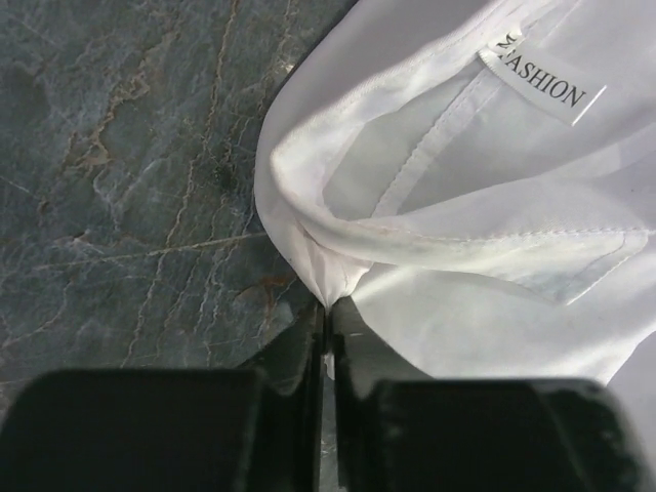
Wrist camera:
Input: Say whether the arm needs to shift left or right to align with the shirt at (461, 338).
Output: Right, that's it.
